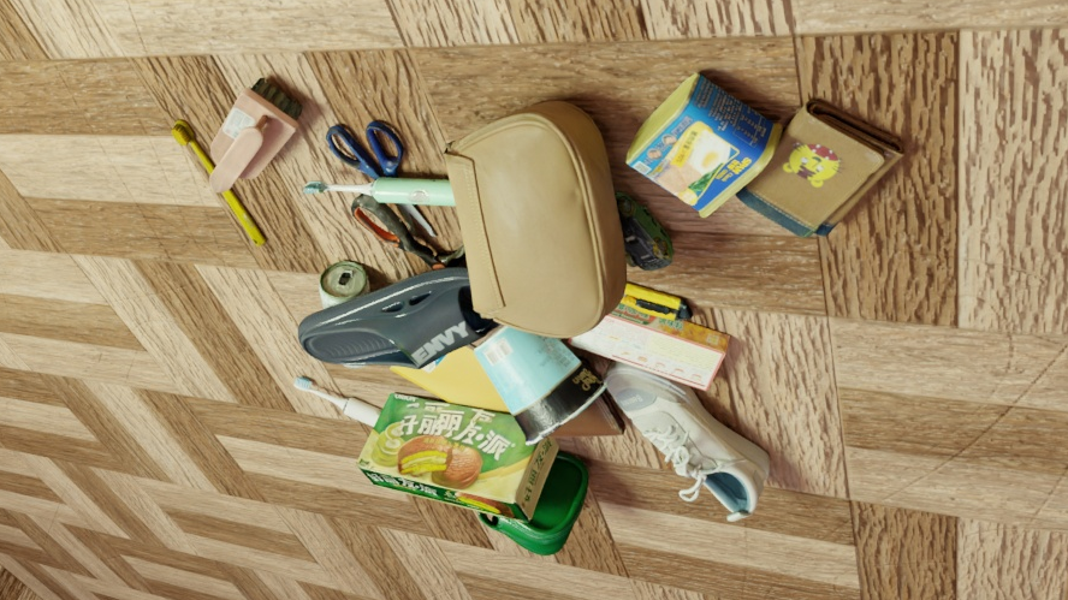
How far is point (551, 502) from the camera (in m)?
1.380
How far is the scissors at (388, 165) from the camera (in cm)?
113.2
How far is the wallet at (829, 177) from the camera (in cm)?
89.7
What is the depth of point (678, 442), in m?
1.182
